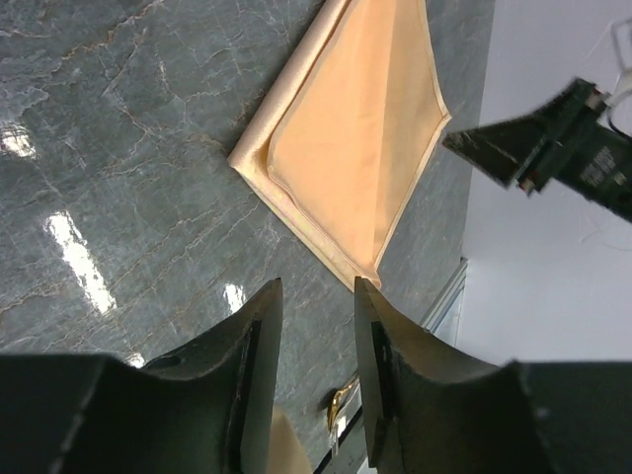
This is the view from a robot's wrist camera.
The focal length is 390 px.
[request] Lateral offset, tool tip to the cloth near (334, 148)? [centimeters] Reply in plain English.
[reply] Should be 1.2 centimetres right.
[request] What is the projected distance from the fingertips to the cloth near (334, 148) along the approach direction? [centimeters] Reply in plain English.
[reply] 16.8 centimetres in the pointing direction.
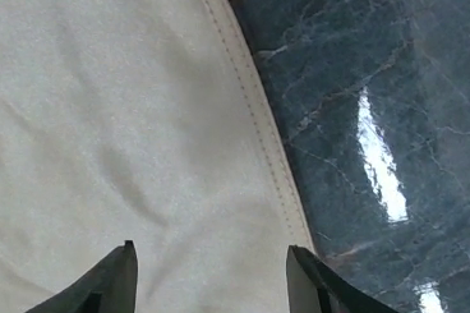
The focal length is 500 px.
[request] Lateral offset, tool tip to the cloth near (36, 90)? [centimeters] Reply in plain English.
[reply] Should be 6.0 centimetres left.
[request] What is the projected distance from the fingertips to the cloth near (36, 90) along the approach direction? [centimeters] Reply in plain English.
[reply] 5.6 centimetres in the pointing direction.
